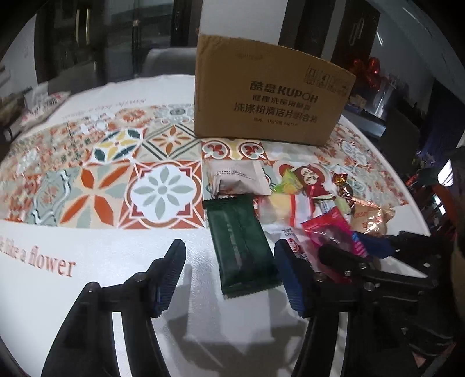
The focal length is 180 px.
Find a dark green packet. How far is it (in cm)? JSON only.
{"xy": [246, 261], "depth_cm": 13.6}
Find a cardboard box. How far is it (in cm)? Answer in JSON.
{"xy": [260, 90], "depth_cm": 19.6}
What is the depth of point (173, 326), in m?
0.11
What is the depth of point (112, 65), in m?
0.92
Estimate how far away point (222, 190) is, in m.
0.17
